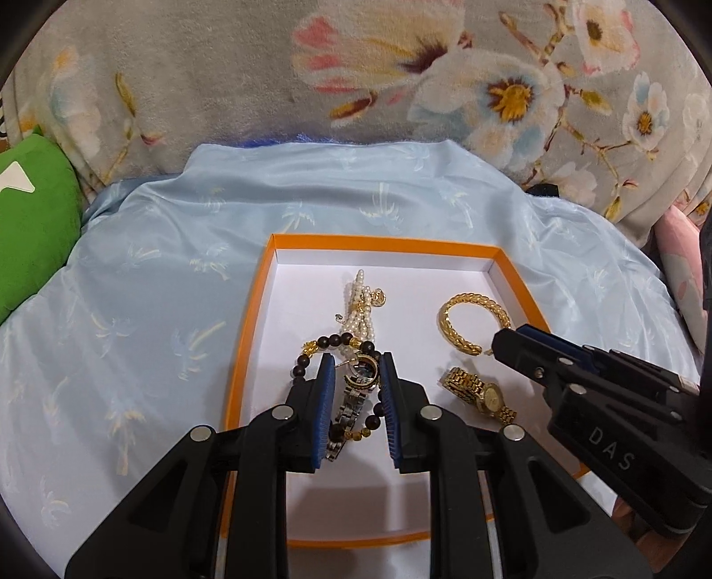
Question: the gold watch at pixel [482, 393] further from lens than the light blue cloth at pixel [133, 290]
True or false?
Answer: false

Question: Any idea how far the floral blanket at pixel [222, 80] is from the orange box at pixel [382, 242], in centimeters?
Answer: Approximately 25.8 centimeters.

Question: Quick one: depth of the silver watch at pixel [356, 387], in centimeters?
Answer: Around 13.8 centimeters.

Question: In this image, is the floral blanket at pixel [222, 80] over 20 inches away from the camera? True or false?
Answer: false

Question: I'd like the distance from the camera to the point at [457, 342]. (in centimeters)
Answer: The camera is 18.5 centimeters from the point at [457, 342].

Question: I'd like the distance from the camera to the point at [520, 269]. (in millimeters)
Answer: The camera is 235 millimeters from the point at [520, 269].

